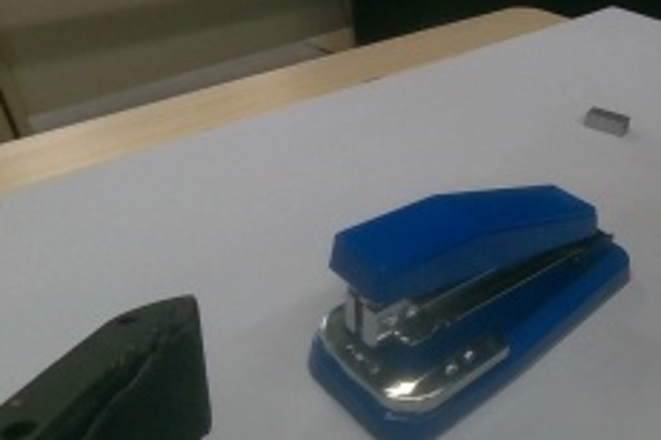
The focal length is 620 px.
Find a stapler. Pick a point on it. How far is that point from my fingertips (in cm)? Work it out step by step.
Where the fingertips would meet: pixel (471, 324), depth ≈ 11.4 cm
Stapler: pixel (479, 270), depth ≈ 19.7 cm
Forward = object depth − fingertip depth = 19.7 − 11.4 = 8.3 cm
Right of the fingertips ≈ 1.0 cm
Down from the fingertips ≈ -1.2 cm
Total distance = √(forward² + right² + down²) = √(8.3² + 1.0² + (-1.2)²) = 8.4 cm
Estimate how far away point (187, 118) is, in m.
0.41
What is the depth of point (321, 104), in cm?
37.9
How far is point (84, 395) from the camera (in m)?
0.06
